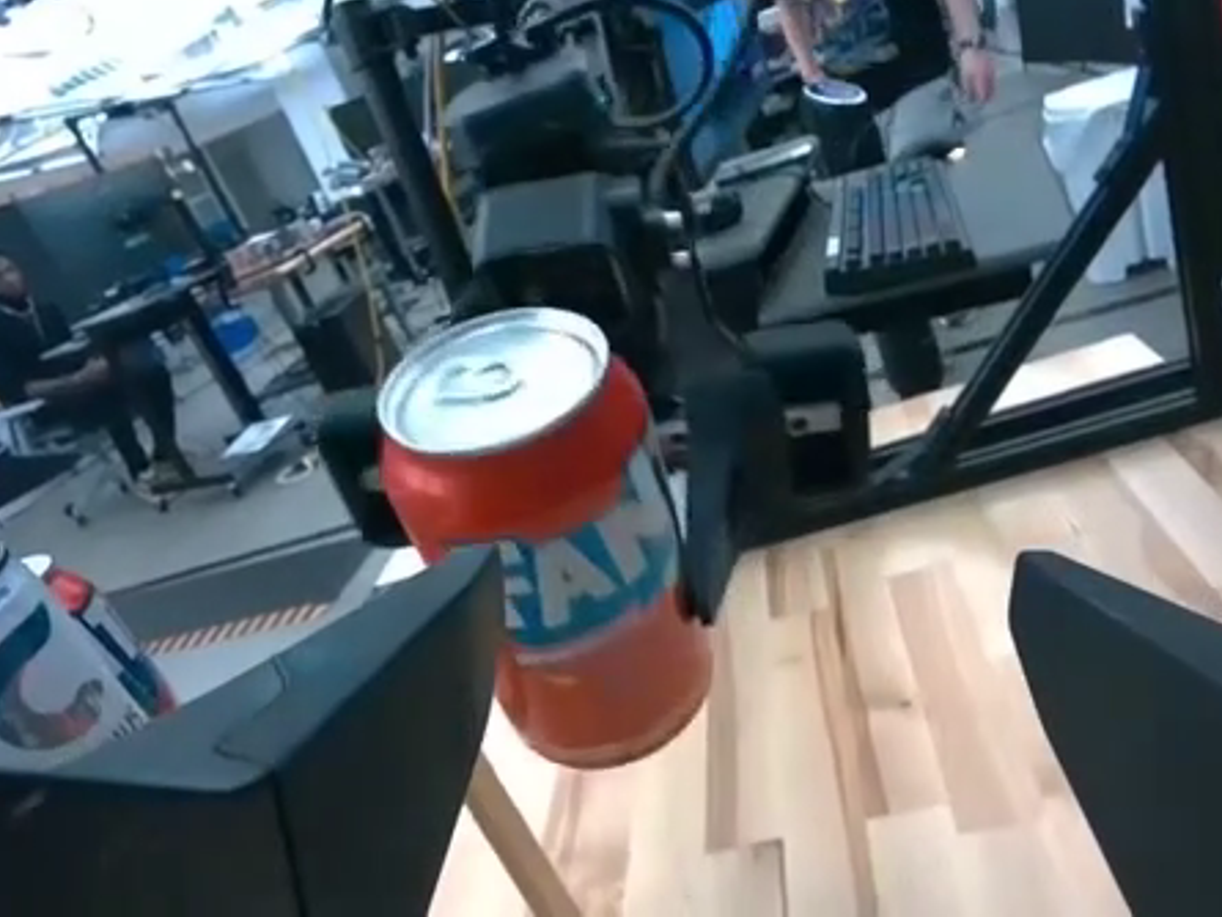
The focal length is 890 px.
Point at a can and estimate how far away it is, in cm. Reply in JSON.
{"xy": [520, 454], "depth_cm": 18.6}
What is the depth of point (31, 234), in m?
3.886
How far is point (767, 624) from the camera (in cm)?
62.2
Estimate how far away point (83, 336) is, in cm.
385.9
